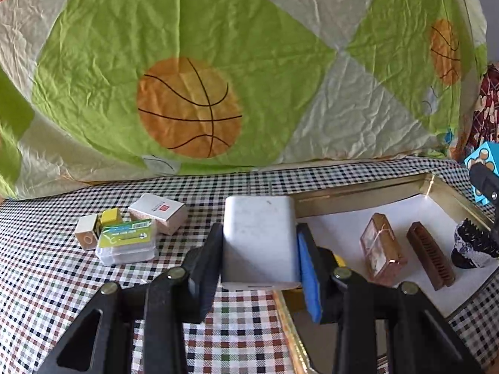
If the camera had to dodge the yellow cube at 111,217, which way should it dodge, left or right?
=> right
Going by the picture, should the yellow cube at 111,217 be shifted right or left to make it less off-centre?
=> right
